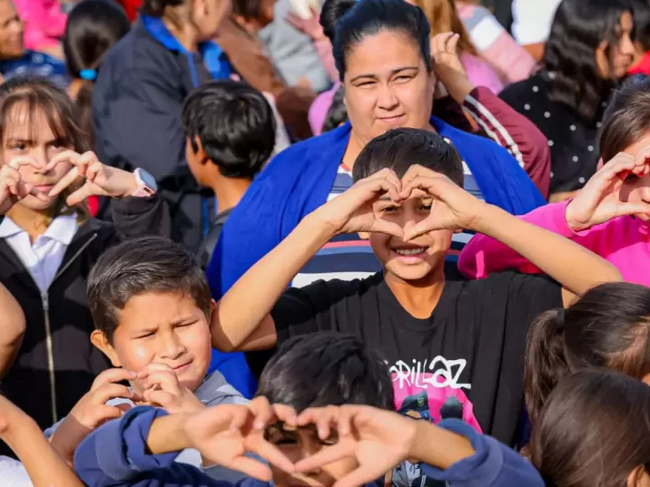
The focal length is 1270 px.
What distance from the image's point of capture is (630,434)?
2.47 metres

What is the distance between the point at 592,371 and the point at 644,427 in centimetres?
18

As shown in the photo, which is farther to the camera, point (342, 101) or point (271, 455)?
point (342, 101)

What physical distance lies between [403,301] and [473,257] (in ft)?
1.09

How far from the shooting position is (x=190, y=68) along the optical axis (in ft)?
19.3

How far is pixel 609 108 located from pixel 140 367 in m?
1.49

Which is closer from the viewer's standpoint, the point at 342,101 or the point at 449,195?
the point at 449,195

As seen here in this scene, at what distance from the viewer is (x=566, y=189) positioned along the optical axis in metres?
5.17

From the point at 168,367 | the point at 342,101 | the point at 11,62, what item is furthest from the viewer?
the point at 11,62

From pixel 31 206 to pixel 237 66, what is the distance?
2726 mm

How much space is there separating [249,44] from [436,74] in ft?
7.88

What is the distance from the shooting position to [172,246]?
130 inches

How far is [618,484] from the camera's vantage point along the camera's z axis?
8.10ft

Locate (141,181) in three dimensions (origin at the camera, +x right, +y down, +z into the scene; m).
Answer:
(-0.54, -0.18, 3.77)

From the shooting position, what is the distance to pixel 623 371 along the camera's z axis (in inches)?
113

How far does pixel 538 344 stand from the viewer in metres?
2.94

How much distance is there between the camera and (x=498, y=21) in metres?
7.56

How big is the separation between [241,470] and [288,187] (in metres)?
1.61

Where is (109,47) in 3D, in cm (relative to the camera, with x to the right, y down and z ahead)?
(-111, -101, 657)

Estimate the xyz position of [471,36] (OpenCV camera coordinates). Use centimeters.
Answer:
(75, -105, 648)

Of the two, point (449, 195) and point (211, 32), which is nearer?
point (449, 195)

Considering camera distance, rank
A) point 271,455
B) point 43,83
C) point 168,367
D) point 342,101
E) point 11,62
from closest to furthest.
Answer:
point 271,455
point 168,367
point 43,83
point 342,101
point 11,62

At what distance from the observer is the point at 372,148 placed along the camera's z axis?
3.34 metres
